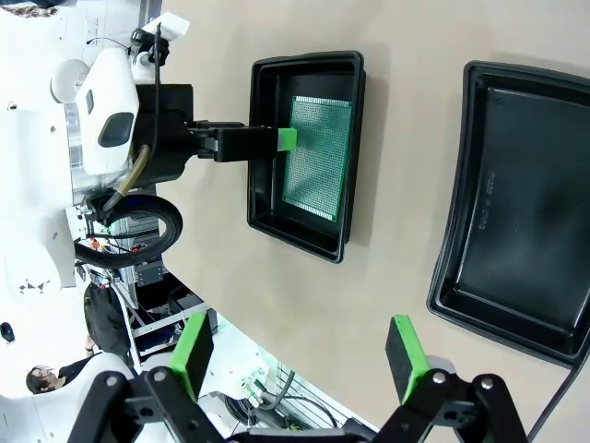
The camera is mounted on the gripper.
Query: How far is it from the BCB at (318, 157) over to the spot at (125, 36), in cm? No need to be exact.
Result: around 323 centimeters
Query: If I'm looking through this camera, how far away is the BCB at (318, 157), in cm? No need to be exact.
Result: around 33 centimeters
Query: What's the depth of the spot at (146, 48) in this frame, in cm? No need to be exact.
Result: around 23 centimeters
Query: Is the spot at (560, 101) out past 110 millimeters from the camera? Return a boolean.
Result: true
